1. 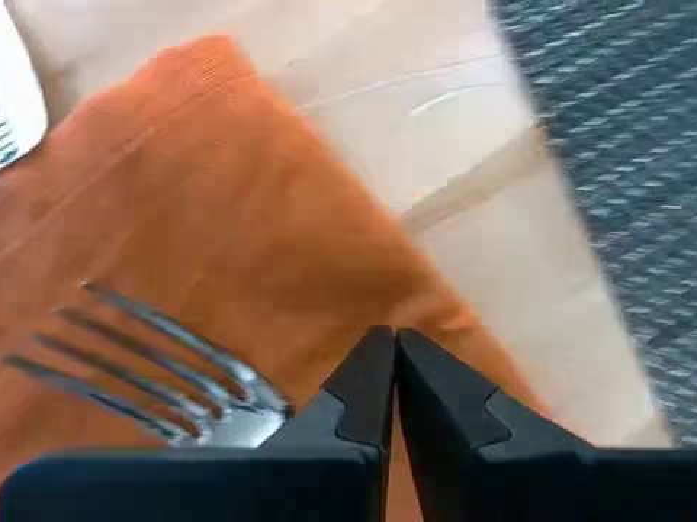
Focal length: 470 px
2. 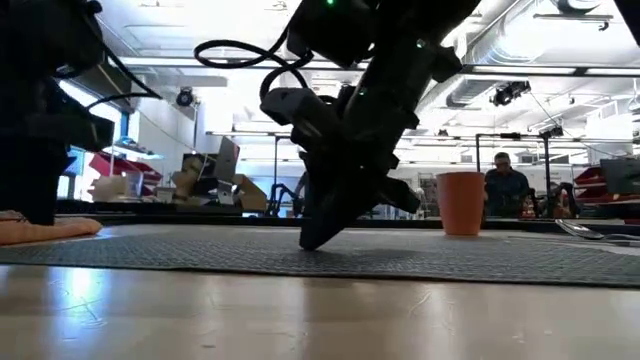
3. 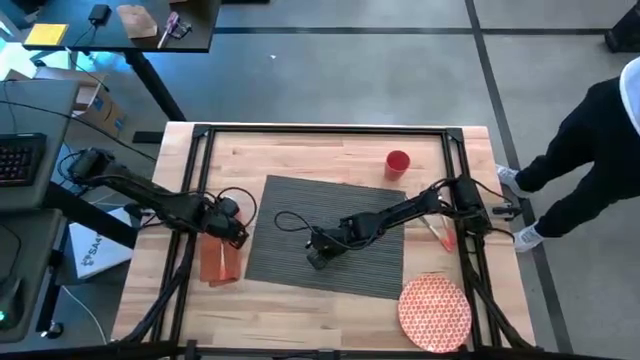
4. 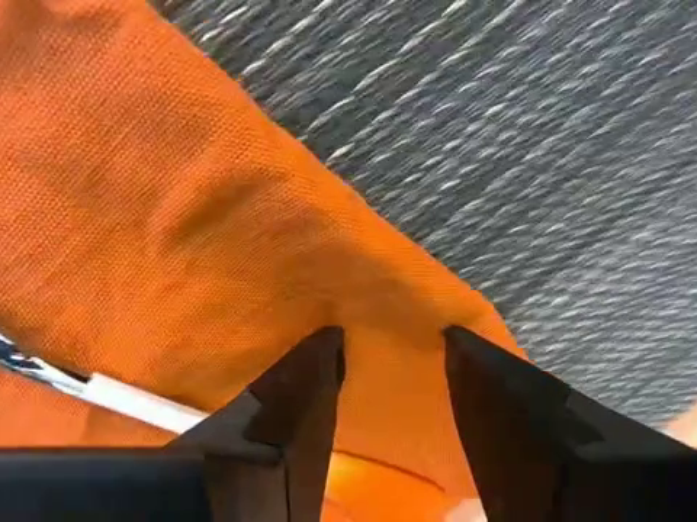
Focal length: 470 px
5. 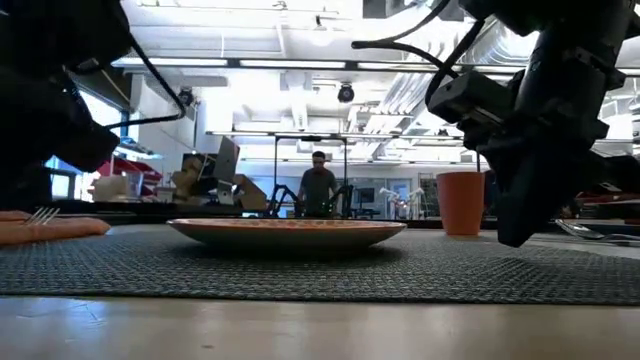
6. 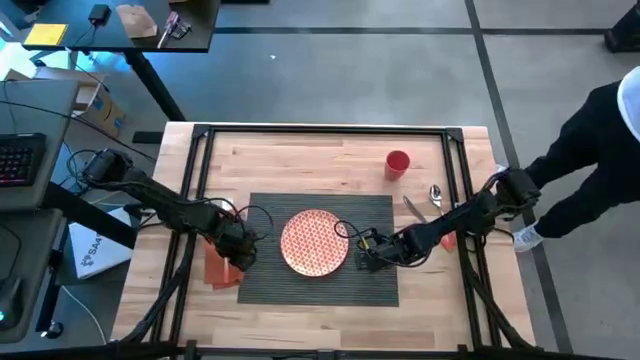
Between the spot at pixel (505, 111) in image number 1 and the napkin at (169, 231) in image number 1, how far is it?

8.8 cm.

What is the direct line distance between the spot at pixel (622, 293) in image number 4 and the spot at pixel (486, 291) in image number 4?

4.5 cm.

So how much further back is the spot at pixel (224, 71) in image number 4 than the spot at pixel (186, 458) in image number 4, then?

4.4 cm.

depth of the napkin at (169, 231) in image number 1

11.0 cm.

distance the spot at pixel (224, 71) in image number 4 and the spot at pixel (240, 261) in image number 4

3.6 cm.

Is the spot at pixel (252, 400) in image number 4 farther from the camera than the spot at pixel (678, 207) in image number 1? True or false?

False.

